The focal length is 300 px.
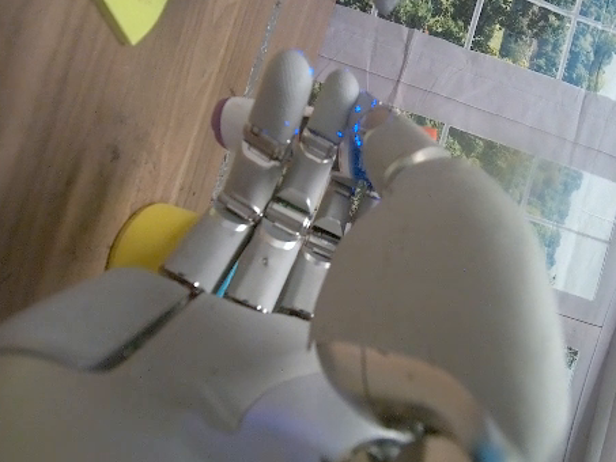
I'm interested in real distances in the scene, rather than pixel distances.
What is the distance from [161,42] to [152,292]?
17.0cm

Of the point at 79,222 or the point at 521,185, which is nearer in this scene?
the point at 79,222

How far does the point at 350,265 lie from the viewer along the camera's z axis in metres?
0.06

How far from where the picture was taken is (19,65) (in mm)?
131

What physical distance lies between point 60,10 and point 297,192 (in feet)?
0.39

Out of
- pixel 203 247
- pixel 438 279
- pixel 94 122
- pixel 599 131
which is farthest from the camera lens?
pixel 599 131

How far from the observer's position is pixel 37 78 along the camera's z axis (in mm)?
138

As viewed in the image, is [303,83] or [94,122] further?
[94,122]

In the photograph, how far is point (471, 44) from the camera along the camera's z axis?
22.37 inches

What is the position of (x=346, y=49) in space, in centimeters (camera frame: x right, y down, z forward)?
(7.9, -32.6, 59.6)

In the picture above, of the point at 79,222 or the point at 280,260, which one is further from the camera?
the point at 79,222

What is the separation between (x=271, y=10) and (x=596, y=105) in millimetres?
652

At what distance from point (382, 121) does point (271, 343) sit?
0.219ft

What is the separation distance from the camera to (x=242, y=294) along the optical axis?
0.10 metres

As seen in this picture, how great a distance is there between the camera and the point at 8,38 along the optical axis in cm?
12.6

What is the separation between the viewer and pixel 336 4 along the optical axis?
1.982 feet

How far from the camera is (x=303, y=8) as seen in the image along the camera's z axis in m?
0.43

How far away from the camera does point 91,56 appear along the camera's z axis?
0.16 meters

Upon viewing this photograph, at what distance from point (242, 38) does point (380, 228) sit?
0.940 ft

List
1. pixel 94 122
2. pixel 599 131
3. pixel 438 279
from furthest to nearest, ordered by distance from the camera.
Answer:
pixel 599 131, pixel 94 122, pixel 438 279

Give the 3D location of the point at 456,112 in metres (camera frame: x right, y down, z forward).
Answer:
(0.295, -0.217, 0.567)

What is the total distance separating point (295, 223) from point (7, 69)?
0.12m

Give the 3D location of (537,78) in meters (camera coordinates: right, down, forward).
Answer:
(0.461, -0.284, 0.551)
